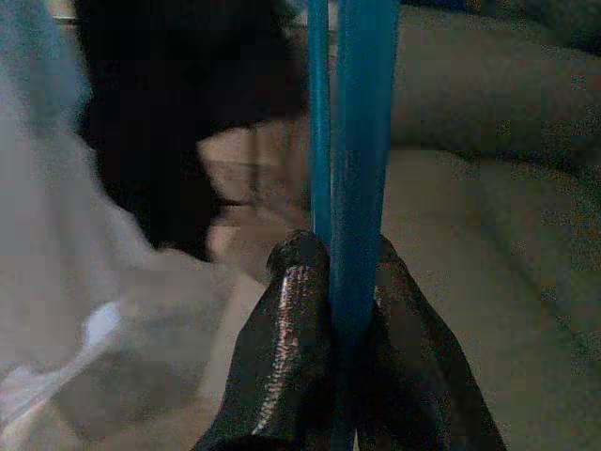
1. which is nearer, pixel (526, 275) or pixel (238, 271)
Pixel (526, 275)
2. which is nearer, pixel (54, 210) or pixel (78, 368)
Pixel (54, 210)
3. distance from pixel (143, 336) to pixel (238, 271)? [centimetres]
26.5 cm
